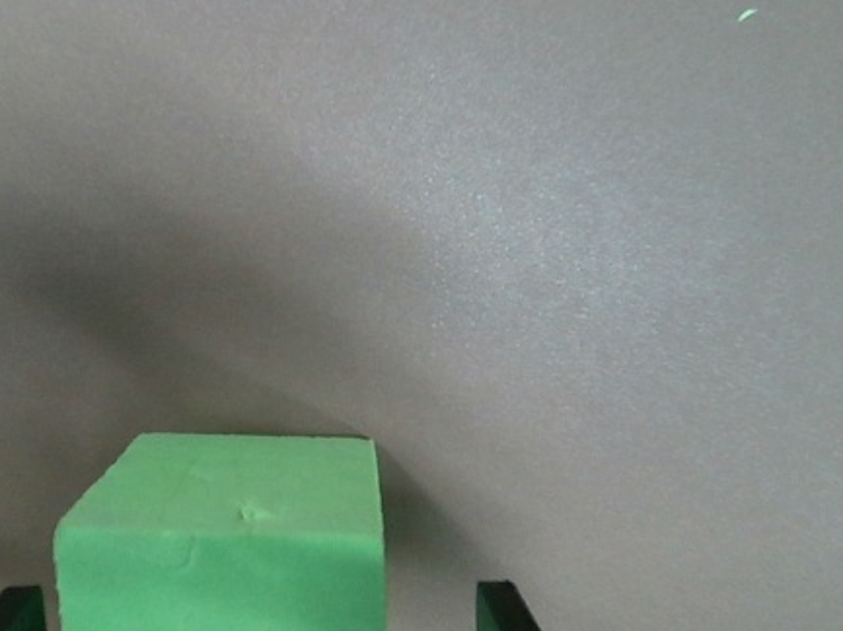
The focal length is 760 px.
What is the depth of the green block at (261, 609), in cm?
13.2
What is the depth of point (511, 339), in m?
0.181
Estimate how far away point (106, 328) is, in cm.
18.5
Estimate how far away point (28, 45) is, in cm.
17.6
